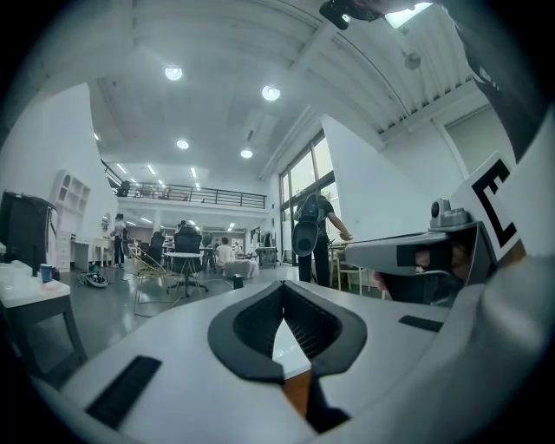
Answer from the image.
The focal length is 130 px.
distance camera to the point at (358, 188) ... 8.0 ft
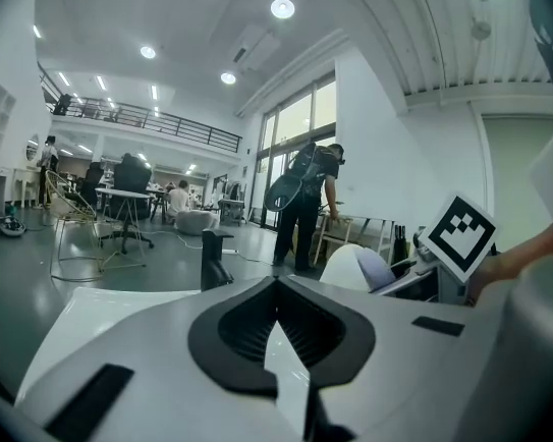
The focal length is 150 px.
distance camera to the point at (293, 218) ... 6.1 ft
